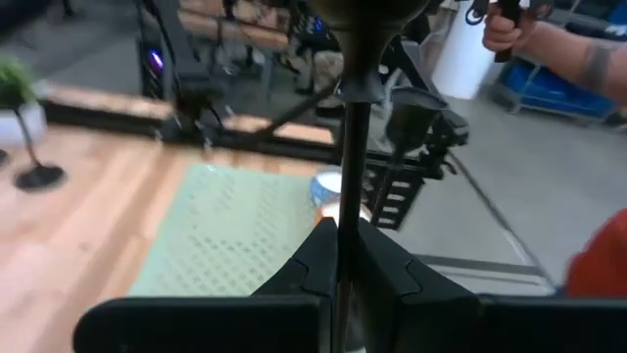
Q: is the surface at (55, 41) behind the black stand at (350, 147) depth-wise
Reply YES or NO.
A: YES
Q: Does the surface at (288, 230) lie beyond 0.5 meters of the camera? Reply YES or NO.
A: YES
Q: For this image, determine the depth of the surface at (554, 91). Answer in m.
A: roughly 3.717 meters
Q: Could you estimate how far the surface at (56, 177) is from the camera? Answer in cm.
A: roughly 56.8 centimeters
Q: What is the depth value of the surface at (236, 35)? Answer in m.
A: roughly 1.772 meters
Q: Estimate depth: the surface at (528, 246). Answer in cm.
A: roughly 194.4 centimeters
